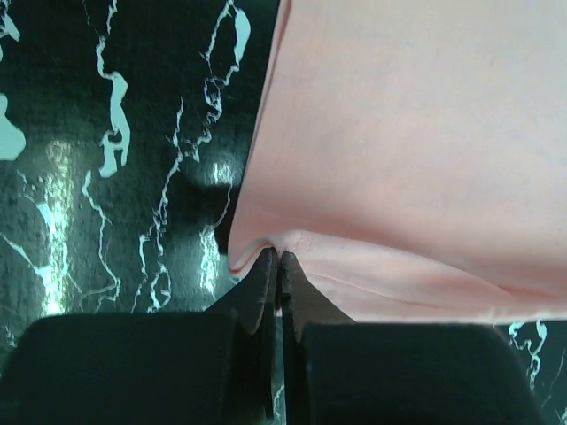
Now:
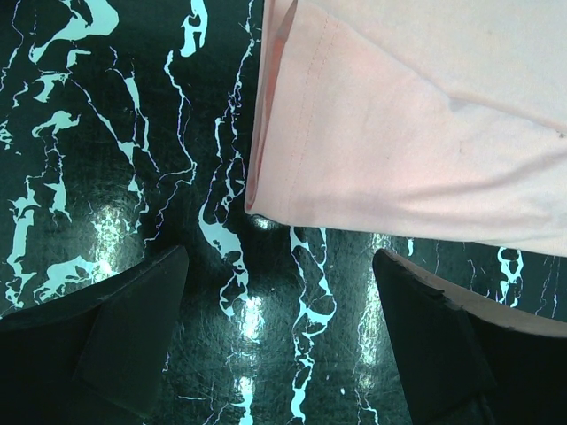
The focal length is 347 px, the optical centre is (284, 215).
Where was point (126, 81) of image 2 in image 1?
[39, 206]
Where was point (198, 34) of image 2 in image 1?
[120, 151]
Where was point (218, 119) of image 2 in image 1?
[142, 238]
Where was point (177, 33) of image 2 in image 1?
[95, 152]
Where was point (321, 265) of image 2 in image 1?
hidden
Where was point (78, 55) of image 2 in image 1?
out of view
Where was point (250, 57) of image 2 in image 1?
[178, 173]
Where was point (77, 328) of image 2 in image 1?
on the gripper
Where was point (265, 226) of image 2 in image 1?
hidden
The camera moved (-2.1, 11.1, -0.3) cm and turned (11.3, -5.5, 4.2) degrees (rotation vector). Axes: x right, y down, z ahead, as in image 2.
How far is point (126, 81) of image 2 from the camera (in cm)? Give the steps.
In image 1: (39, 206)
Lens distortion: small
With the camera's turn undone = (39, 206) rotated by (-11.3, 5.5, -4.2) degrees = (84, 290)
Parallax in y = 290 - 81 = 209 px
Pixels from centre = 290 - 215 = 75 px
Depth = (focal length * move down - pixels from centre * move ahead) / parallax = (347 * 11.1 - 75 * (-0.3)) / 209 = (3851.7 - (-22.5)) / 209 = 3874.2 / 209 = 18.5 cm
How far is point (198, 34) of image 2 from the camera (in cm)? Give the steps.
In image 1: (120, 151)
Lens distortion: small
With the camera's turn undone = (120, 151) rotated by (-11.3, 5.5, -4.2) degrees = (159, 232)
Parallax in y = 232 - 34 = 198 px
Pixels from centre = 232 - 215 = 17 px
Depth = (focal length * move down - pixels from centre * move ahead) / parallax = (347 * 11.1 - 17 * (-0.3)) / 198 = (3851.7 - (-5.1)) / 198 = 3856.8 / 198 = 19.5 cm
